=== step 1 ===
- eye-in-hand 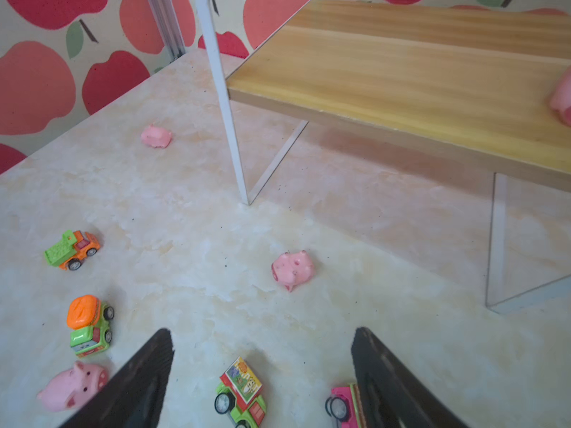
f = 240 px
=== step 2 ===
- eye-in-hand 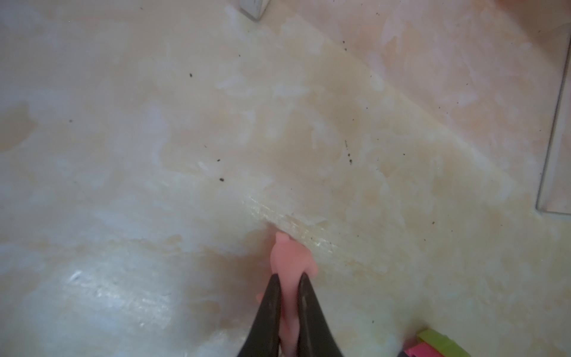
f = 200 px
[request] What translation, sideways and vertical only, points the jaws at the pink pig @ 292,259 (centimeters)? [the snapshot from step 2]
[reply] right by 0.3 centimetres / up by 0.6 centimetres
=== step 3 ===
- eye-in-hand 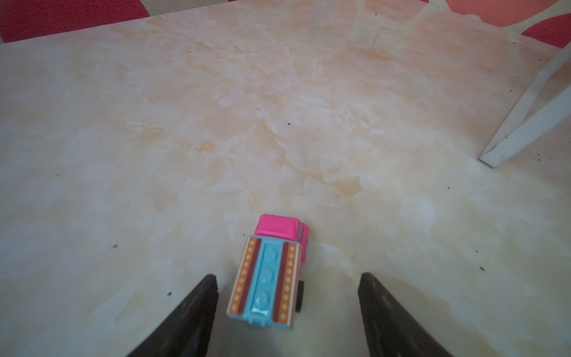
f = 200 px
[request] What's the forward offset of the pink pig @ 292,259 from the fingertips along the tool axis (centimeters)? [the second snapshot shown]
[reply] about 0.8 centimetres
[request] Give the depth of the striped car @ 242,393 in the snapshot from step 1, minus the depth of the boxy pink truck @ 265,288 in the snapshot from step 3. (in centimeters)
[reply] 11.8 centimetres
